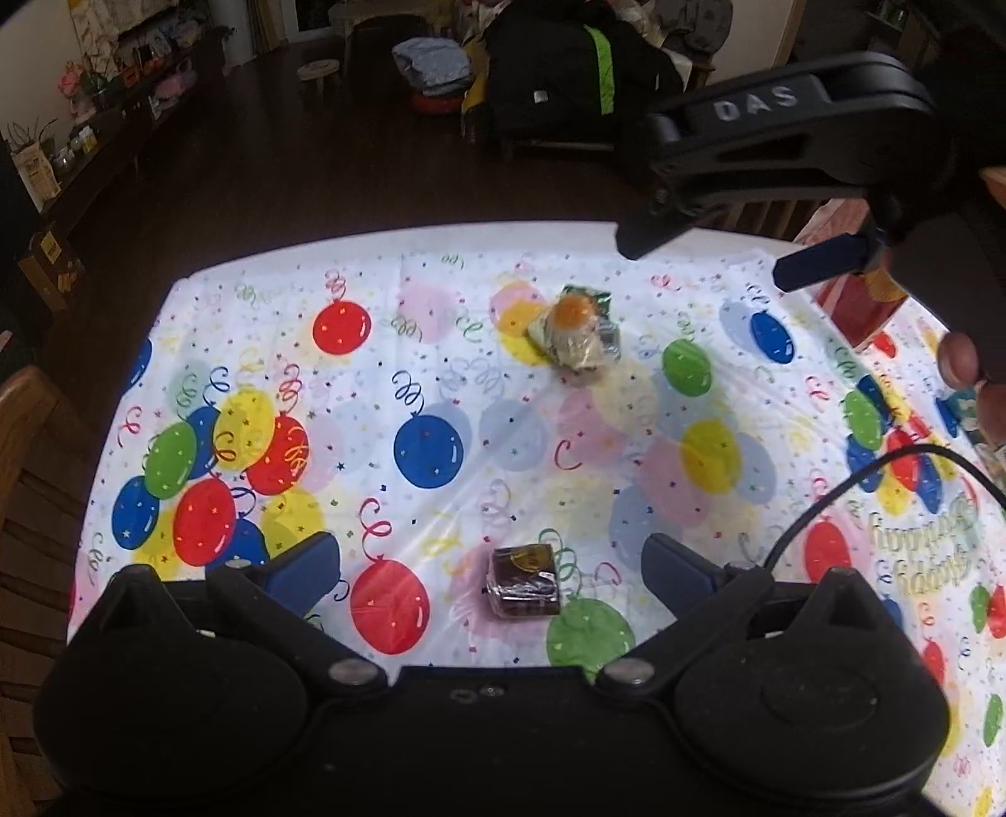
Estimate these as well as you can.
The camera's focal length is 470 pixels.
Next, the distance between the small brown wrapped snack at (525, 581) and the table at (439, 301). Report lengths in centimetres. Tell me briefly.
Best guess: 19.7 cm.

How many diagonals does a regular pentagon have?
A regular pentagon has five diagonals.

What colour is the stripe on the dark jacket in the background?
The stripe is bright yellow-green.

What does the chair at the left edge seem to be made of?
It seems to be made of wood.

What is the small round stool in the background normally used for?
It is normally used for sitting on.

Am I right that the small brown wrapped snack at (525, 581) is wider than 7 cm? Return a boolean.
False

